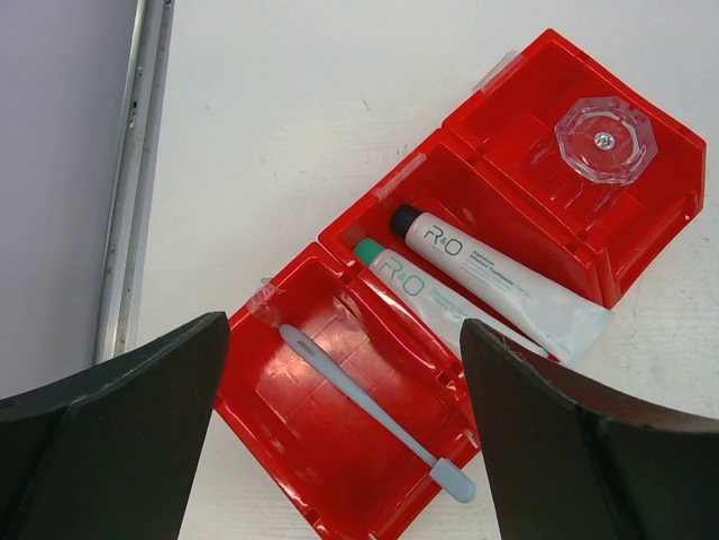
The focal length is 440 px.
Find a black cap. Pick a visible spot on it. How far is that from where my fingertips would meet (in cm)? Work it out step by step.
Where the fingertips would meet: pixel (342, 326), depth ≈ 14.9 cm
Black cap: pixel (402, 218), depth ≈ 34.2 cm
Ahead = object depth - fingertip depth = 34.2 - 14.9 = 19.3 cm
Right of the fingertips ≈ 4.0 cm
Down from the fingertips ≈ -6.0 cm
Total distance = √(ahead² + right² + down²) = √(19.3² + 4.0² + (-6.0)²) = 20.6 cm
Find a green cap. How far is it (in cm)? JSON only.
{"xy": [367, 248], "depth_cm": 34.0}
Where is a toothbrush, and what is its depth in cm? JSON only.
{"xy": [445, 473], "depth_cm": 27.2}
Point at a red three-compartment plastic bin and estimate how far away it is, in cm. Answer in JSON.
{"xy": [348, 475], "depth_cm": 32.6}
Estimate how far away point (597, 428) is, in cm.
6.4
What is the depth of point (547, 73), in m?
0.34
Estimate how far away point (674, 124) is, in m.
0.31
